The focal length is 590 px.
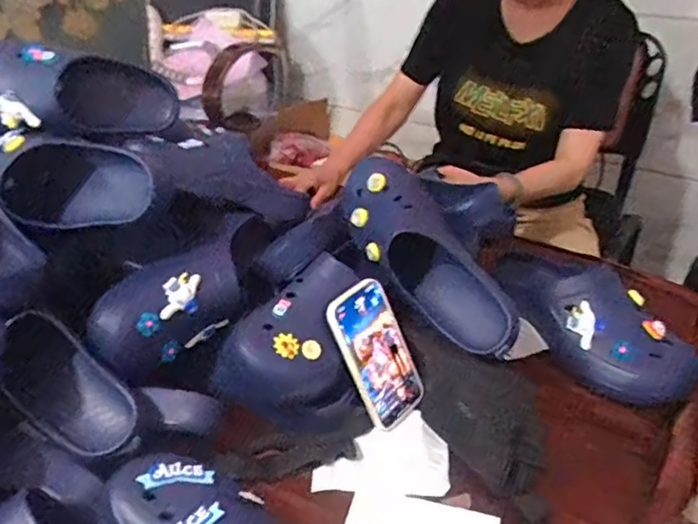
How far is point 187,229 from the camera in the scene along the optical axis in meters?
0.72

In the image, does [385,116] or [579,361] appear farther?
[385,116]

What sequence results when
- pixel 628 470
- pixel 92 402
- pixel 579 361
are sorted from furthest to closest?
pixel 579 361, pixel 628 470, pixel 92 402

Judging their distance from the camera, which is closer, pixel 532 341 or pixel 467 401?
pixel 467 401

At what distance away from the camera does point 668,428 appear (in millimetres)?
700

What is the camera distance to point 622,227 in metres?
1.32

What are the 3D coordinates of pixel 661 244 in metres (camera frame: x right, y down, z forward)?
(0.889, -0.049, 1.703)

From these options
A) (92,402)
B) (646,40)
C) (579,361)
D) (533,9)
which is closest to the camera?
(92,402)

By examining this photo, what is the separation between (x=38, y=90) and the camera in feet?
2.18

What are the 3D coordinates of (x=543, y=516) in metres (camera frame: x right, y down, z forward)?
(0.194, 0.255, 0.596)

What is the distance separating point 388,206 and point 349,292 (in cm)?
13.5

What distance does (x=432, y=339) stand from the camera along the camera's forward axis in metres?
0.71

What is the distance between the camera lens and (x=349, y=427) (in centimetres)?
66.7

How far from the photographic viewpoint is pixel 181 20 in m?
2.00

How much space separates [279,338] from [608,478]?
1.238 ft

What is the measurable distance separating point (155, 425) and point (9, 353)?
157 mm

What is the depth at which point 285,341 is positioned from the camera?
0.63 metres

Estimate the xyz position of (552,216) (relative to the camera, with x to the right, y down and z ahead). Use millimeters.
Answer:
(425, -95, 1247)

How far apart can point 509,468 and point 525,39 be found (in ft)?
2.98

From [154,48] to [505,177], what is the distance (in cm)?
146.5

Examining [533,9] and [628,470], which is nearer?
[628,470]

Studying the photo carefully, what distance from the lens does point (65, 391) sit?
0.57 m

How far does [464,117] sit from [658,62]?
1.789ft
